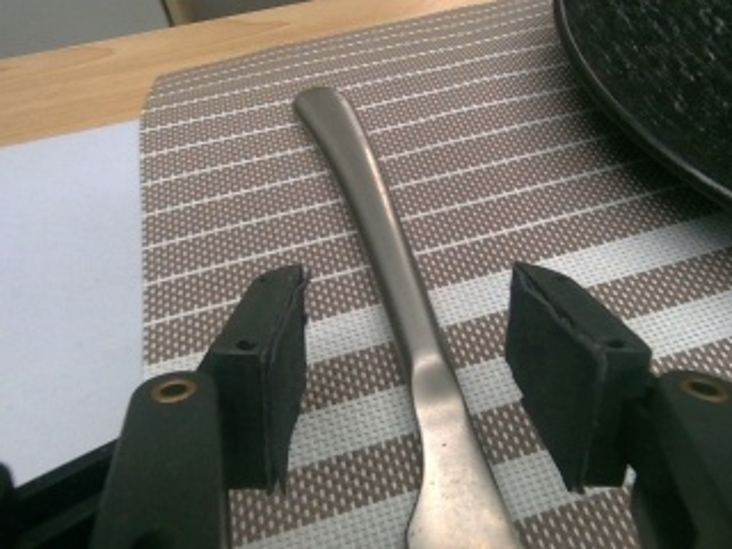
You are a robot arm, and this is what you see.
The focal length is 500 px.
Q: What is the depth value of the striped placemat at pixel (216, 207) in inches? No need to be exact.
A: 6
Q: the depth at the long metal utensil at pixel (410, 344) in inches? No need to be exact.
A: 5
Q: Which sits further from the lens, the surface at (328, 211) or the surface at (650, 497)?
A: surface at (328, 211)
Q: What's the spatial distance between the striped placemat at pixel (216, 207) and the long metal utensil at pixel (410, 344) in inches? No need to be exact.
A: 3
Q: Assess if the surface at (133, 321) is at a larger distance from the camera than the surface at (62, 72).
A: no
Q: Give me the range from the camera to the surface at (415, 527). (Unit: inches) No need to be exact.
A: 4
Q: Work out how far the surface at (218, 184) is from the camera's viewpoint. (Unit: inches) No need to be exact.
A: 6
Q: Estimate the distance that separates the surface at (328, 211) and the surface at (62, 72). (Unit: inches) No need to be exact.
A: 7
